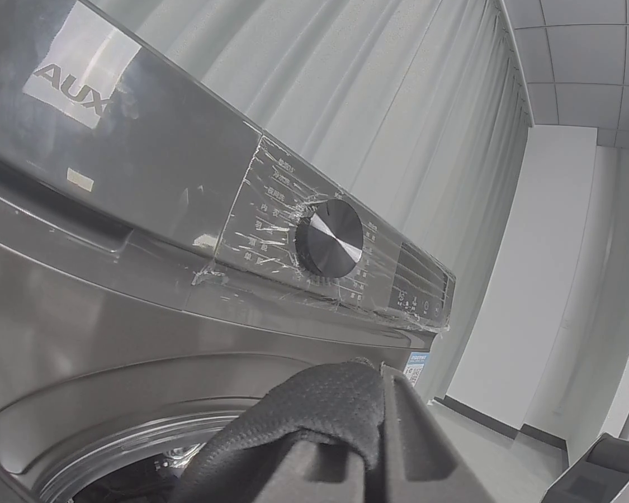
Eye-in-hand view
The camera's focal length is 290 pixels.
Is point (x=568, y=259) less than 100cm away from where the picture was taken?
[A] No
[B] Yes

A

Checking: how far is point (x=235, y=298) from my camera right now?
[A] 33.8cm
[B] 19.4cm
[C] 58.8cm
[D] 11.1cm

B

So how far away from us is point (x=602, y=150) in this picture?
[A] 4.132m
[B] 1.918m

B

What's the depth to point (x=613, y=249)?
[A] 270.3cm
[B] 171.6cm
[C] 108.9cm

B

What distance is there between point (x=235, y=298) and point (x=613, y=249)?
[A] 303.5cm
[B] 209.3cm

A

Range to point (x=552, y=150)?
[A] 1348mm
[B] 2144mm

B

